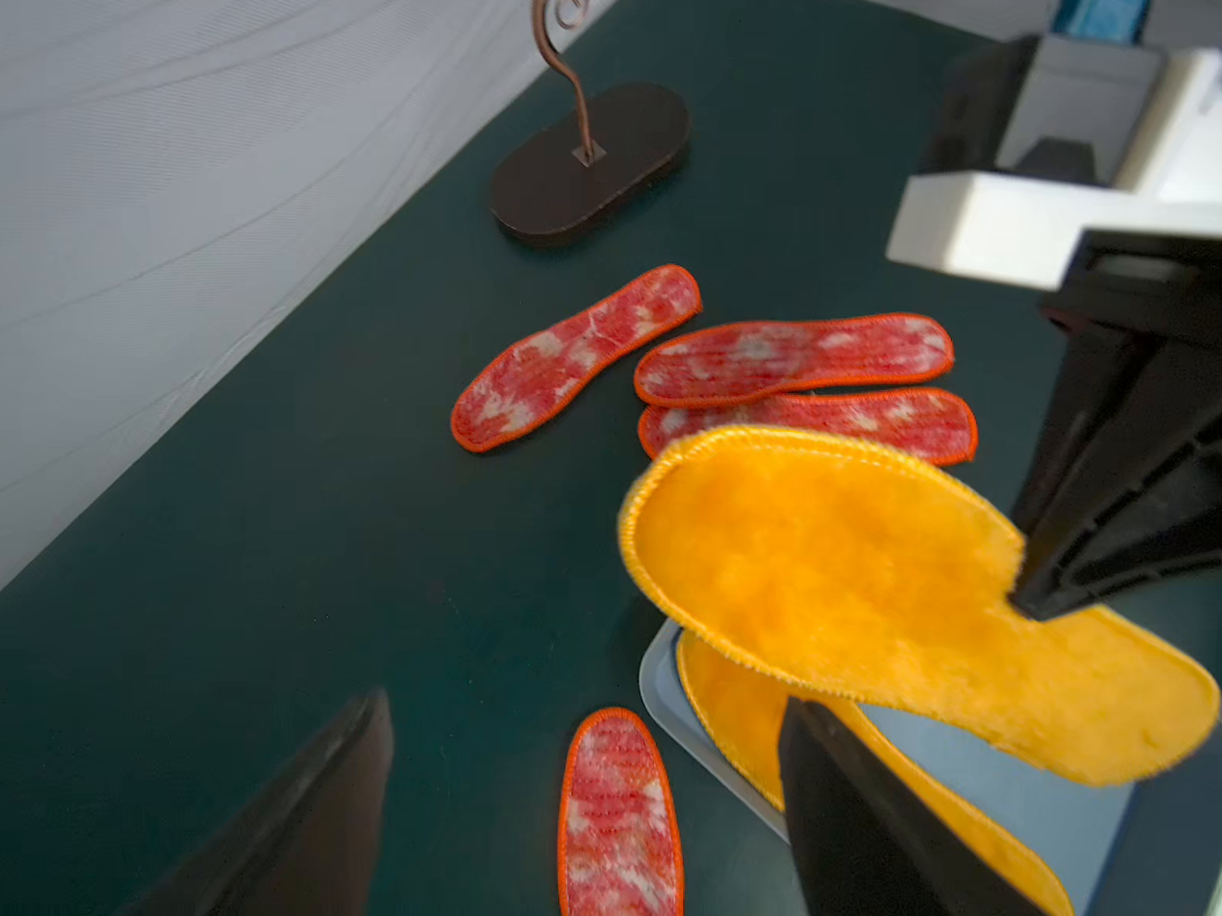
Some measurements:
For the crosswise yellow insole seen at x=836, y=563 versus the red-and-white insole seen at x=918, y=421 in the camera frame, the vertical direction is down.
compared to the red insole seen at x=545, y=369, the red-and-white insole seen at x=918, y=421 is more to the right in this shot.
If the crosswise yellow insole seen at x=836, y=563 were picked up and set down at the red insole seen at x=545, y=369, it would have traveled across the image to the left.
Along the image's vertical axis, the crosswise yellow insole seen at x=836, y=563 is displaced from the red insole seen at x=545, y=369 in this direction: down.
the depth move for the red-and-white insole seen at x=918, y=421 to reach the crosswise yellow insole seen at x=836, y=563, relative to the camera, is closer
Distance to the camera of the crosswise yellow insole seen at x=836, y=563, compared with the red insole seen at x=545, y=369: closer.
